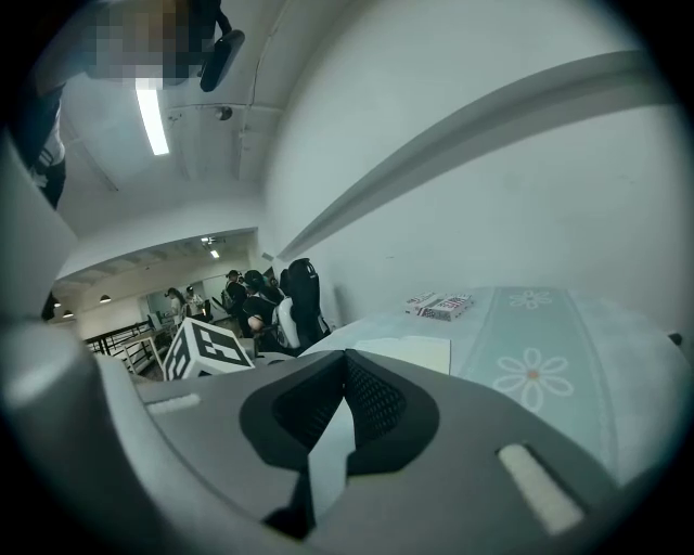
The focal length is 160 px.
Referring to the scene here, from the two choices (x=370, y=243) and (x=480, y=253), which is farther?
(x=370, y=243)

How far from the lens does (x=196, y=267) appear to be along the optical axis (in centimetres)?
366.0

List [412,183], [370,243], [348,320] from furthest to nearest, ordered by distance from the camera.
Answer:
[348,320]
[370,243]
[412,183]

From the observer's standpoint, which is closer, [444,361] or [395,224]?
[444,361]

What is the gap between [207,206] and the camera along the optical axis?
220.7 cm

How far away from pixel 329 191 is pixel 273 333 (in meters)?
1.203

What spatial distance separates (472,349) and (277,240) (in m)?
2.636

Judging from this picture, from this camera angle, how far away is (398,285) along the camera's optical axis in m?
1.048

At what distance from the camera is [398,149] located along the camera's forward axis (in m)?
0.669

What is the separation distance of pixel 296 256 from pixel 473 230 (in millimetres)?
2142

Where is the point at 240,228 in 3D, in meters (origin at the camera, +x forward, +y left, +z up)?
(2.515, 1.890, 0.812)

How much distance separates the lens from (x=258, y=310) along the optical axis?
1.177 metres

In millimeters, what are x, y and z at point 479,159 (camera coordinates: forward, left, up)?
(513, -578, 503)

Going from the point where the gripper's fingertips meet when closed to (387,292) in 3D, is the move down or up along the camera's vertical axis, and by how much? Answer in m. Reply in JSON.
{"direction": "down", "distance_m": 0.073}

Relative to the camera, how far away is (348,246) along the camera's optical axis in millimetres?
1370

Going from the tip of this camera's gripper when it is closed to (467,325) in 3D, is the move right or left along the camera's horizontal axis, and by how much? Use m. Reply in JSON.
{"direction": "right", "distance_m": 0.364}

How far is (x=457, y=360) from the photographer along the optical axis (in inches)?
11.93

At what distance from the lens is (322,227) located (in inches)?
63.32

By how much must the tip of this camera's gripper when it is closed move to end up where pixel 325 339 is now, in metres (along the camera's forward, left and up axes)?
(0.531, 0.083, -0.214)

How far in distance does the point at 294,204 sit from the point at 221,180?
6.865ft

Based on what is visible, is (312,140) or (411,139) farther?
(312,140)

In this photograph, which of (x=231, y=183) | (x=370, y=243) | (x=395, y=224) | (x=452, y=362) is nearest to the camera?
(x=452, y=362)

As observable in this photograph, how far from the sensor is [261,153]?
2121mm

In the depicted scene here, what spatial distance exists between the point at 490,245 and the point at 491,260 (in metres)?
0.067

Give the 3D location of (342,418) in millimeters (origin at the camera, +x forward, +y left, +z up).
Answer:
(250, 11, -273)

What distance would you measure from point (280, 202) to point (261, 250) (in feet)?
3.645

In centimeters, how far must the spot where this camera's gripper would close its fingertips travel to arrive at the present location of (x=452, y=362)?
34.1
